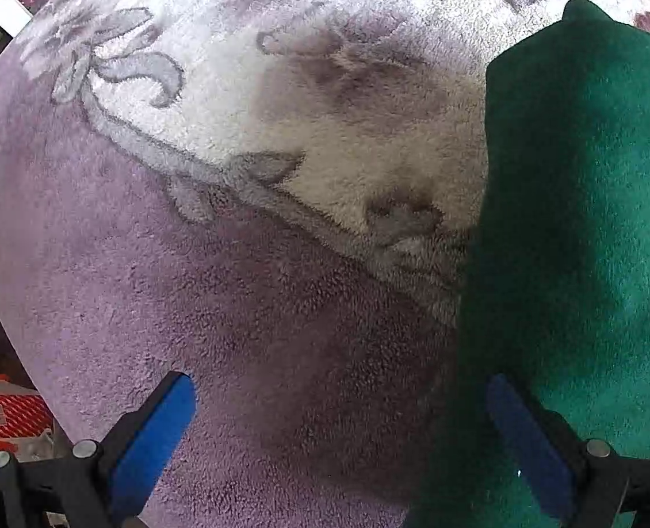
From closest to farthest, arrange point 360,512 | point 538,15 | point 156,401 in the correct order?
point 156,401 < point 360,512 < point 538,15

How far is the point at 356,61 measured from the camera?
0.708 ft

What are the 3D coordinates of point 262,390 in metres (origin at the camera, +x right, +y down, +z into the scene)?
(-0.035, 0.070, 0.185)

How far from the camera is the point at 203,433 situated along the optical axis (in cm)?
18.4

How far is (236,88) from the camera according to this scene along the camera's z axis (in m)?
0.222

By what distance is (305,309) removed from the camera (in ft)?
0.625

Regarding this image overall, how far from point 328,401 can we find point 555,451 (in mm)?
134

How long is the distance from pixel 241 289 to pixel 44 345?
18.0cm

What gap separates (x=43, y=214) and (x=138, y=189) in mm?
112

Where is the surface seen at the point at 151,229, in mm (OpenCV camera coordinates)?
(-113, -23, 210)

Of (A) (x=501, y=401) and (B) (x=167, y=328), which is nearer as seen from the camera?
(A) (x=501, y=401)

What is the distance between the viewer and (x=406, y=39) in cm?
21.6

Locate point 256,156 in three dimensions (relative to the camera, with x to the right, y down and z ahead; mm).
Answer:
(-43, -67, 210)

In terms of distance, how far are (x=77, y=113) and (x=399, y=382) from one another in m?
0.344

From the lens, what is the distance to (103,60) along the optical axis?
10.04 inches

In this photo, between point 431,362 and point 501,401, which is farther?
point 431,362

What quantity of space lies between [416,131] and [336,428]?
181 millimetres

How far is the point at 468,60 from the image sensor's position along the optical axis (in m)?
0.209

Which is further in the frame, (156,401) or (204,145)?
(204,145)

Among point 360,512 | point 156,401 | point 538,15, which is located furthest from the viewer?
point 538,15

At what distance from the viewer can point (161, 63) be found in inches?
9.40

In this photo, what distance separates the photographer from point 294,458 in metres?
0.176

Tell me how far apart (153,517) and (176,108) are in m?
0.292
